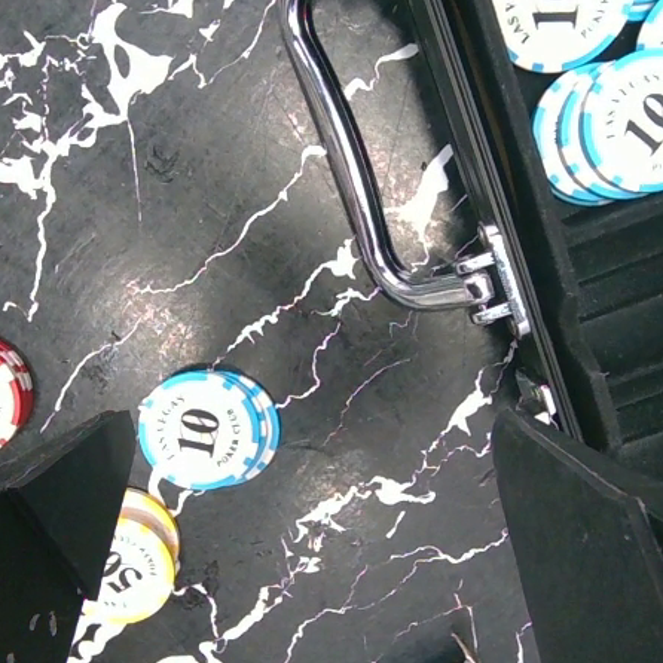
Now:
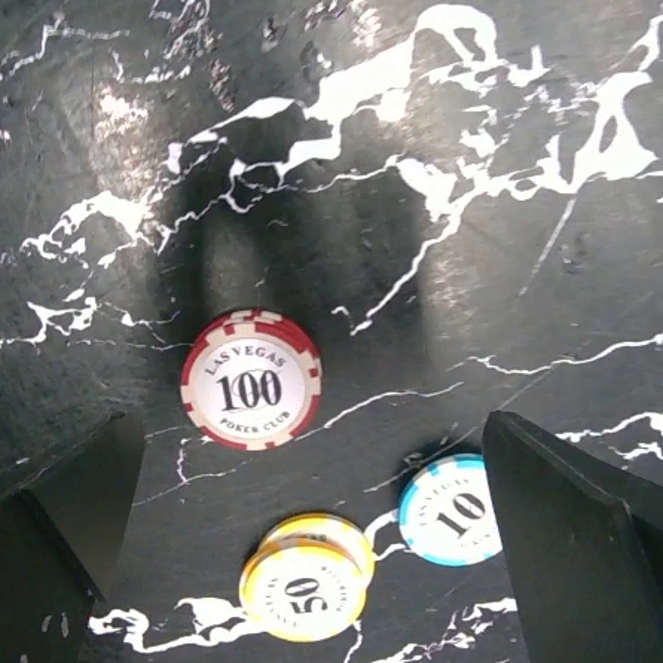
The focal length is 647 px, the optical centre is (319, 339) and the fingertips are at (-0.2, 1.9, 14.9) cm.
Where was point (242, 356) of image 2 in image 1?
out of view
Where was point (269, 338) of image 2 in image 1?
out of view
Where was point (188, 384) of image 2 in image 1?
out of view
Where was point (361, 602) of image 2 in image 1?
[171, 558]
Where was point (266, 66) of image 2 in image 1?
out of view
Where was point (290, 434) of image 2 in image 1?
[13, 425]
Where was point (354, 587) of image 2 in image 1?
[151, 545]
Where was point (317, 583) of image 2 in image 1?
[118, 554]
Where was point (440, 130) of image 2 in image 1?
out of view
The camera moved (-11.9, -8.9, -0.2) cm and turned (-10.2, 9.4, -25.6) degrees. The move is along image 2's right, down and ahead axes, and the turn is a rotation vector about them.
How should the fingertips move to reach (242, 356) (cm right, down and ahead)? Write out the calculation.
In image 1: out of view, so can't triangulate
Depth ≈ 18.2 cm
Right of the camera = (x − centre x) × depth ÷ focal length = (242 − 319) × 18.2 ÷ 647 = -2.2 cm
Down from the camera = (y − centre y) × depth ÷ focal length = (356 − 339) × 18.2 ÷ 647 = 0.5 cm
Offset = (right, down, depth) − fingertips = (-2.2, 0.5, 18.2) − (-0.2, 1.9, 14.9) = (-2.0, -1.4, 3.3) cm
Between the fingers? no
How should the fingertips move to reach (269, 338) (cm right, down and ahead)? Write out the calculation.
In image 1: out of view, so can't triangulate
Depth ≈ 18.1 cm
Right of the camera = (x − centre x) × depth ÷ focal length = (269 − 319) × 18.1 ÷ 647 = -1.4 cm
Down from the camera = (y − centre y) × depth ÷ focal length = (338 − 339) × 18.1 ÷ 647 = 0.0 cm
Offset = (right, down, depth) − fingertips = (-1.4, 0.0, 18.1) − (-0.2, 1.9, 14.9) = (-1.2, -1.9, 3.2) cm
Between the fingers? no
